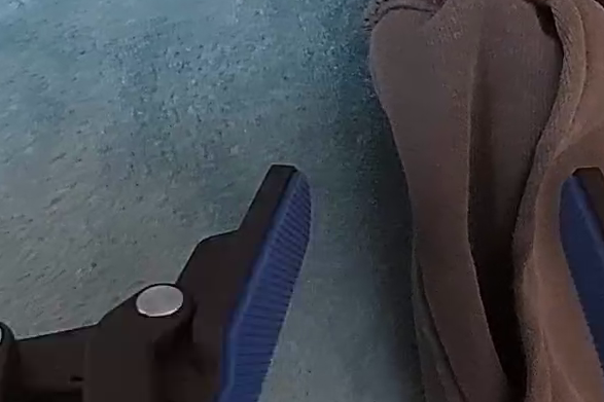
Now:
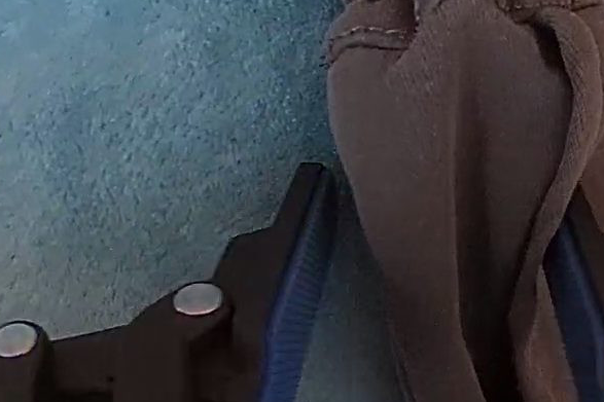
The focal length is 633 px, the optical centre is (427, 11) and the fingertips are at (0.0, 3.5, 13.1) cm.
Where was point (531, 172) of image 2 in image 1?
[529, 116]
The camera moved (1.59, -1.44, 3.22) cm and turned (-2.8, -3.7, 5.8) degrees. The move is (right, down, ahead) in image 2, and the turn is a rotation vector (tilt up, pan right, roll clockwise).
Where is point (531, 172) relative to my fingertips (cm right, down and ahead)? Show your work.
In image 1: (529, 116)
Lens distortion: small
Without the rotation = (529, 116) rotated by (2.8, 3.7, -5.8) degrees = (579, 73)
Disparity in y = 73 - 172 = -99 px
Pixels from centre = 73 - 11 = 62 px
Depth = (focal length * move down - pixels from centre * move ahead) / disparity = (633 * (-1.44) - 62 * 3.22) / (-99) = (-911.52 - 199.64) / (-99) = -1111.16 / (-99) = 11.2 cm
Right of the camera: about 1.9 cm
Down from the camera: about 3.0 cm
From the fingertips = (right, down, depth) - fingertips = (1.9, 3.0, 11.2) - (0.0, 3.5, 13.1) = (1.9, -0.5, -1.9) cm
Between the fingers? maybe
